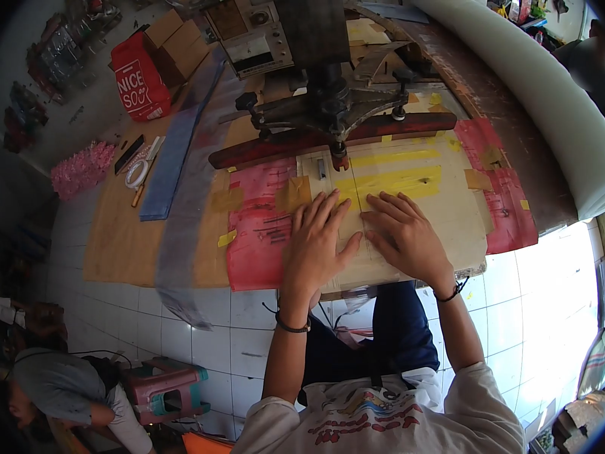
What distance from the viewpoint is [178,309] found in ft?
1.39

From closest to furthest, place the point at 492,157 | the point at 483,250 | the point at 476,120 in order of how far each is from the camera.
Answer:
the point at 483,250
the point at 492,157
the point at 476,120

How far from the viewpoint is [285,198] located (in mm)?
413

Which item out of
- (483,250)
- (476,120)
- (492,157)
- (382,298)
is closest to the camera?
(483,250)

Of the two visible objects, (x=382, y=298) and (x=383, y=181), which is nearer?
(x=383, y=181)

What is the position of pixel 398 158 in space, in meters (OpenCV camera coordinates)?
(0.179, -0.127, 0.393)

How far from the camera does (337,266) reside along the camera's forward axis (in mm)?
329

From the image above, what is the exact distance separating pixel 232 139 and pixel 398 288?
1.720 feet

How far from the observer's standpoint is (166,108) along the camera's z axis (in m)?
0.63

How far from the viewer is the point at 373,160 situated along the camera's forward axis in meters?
0.41

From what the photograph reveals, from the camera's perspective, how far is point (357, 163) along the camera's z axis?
410 mm

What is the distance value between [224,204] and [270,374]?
13.10 inches

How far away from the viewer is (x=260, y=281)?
0.38m

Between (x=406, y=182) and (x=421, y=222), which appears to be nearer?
(x=421, y=222)

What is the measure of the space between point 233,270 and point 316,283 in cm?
15.2

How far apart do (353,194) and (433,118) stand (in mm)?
216

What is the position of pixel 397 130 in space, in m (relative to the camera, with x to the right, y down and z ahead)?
(0.170, -0.173, 0.367)

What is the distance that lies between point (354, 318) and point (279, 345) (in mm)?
841

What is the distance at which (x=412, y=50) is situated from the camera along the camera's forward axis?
0.42m

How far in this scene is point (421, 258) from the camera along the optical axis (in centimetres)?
29.0

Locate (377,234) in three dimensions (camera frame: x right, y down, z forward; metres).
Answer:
(0.113, 0.012, 0.338)

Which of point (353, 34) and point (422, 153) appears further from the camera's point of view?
point (353, 34)

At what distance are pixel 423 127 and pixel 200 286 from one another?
51.0cm
